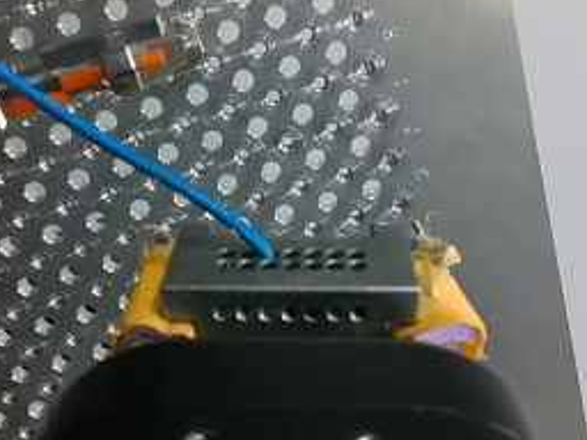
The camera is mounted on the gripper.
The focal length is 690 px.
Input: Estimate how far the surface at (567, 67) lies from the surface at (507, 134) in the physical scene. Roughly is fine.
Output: 43 mm
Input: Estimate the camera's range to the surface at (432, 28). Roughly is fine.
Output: 308 mm
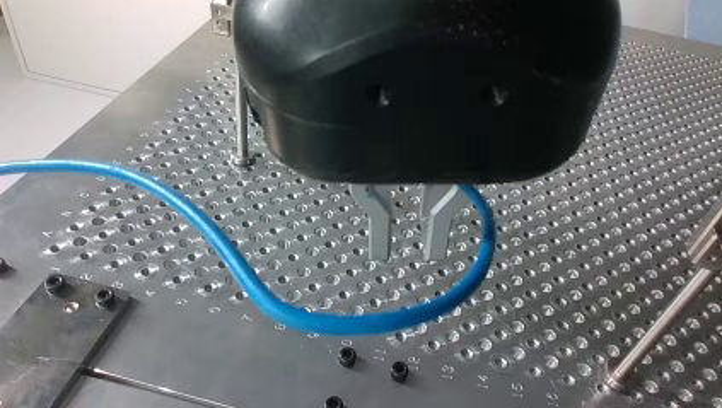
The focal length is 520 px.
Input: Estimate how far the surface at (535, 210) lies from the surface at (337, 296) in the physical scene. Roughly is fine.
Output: 188 mm
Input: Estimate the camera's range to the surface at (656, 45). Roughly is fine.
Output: 729 mm
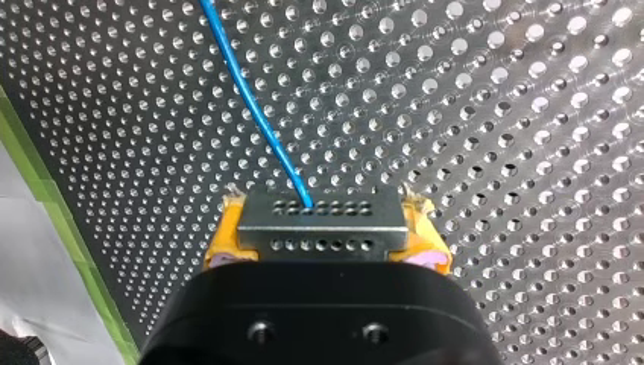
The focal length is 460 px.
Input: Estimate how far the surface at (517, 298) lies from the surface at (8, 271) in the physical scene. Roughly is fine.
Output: 674 mm
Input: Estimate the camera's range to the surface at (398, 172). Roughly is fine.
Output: 319 mm
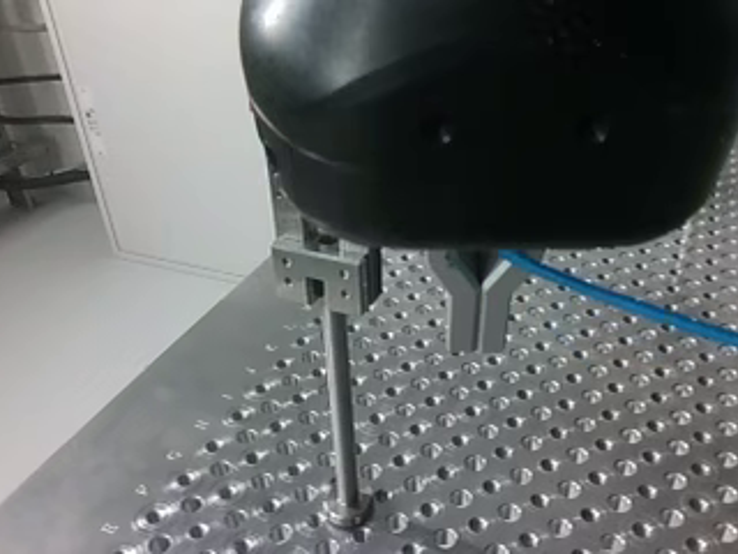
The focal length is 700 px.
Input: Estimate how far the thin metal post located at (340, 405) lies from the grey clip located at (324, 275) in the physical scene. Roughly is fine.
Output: 57 mm
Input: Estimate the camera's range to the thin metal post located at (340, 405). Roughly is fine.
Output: 244 mm
